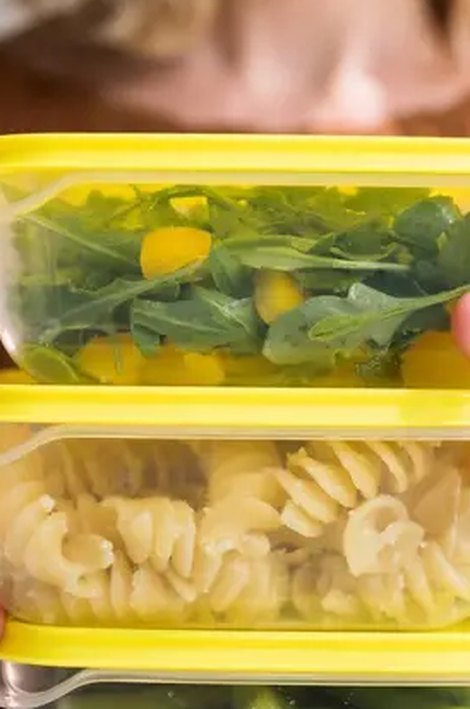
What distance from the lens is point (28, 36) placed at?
2.35ft

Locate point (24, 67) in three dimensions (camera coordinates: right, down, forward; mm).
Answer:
(-112, -153, 680)

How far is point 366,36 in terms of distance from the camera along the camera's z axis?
0.69 m

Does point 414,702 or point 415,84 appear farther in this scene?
point 415,84

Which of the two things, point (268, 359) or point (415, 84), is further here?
point (415, 84)

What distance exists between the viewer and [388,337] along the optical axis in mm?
393

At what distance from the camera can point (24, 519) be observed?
41 cm

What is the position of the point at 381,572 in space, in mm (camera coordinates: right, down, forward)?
(47, 69, 394)

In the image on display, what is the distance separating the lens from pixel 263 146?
1.29ft

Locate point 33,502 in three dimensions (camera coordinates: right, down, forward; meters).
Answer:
(-0.07, 0.05, 0.41)

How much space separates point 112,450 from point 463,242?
0.13 metres

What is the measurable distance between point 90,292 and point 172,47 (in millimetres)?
321

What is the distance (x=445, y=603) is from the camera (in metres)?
0.41

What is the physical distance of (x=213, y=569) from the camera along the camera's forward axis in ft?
1.30

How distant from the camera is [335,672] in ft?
1.33

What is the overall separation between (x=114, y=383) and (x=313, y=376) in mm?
65

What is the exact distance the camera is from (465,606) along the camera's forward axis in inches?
16.3

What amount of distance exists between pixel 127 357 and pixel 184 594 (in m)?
0.08

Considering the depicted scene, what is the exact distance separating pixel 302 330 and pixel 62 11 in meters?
0.41

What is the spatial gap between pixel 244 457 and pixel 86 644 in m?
0.08

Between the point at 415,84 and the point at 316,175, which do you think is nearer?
the point at 316,175
